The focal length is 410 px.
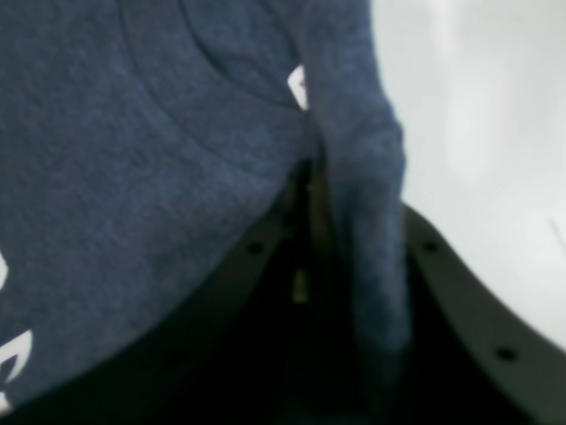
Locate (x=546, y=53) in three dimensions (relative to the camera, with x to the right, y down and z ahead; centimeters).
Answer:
(8.8, -5.3, 12.4)

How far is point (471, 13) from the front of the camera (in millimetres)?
132

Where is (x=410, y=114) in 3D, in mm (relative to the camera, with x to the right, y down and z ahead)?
(45, -35, 138)

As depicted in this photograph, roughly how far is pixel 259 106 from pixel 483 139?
7.5cm

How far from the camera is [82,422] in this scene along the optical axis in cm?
5.1

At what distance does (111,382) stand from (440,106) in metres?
0.12

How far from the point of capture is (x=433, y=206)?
0.443ft

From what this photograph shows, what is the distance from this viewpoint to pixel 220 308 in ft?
0.23

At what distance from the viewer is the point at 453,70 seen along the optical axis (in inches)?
5.28

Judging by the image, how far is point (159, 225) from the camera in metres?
0.13

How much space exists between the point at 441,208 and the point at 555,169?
0.127ft

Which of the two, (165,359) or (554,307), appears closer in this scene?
(165,359)

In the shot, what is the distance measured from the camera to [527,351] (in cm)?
5.6

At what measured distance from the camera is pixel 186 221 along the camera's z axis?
0.13 meters

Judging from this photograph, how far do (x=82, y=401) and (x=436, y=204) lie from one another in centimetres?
11.5

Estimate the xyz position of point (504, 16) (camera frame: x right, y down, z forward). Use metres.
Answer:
(0.075, -0.067, 0.129)

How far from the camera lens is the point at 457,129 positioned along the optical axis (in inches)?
5.25
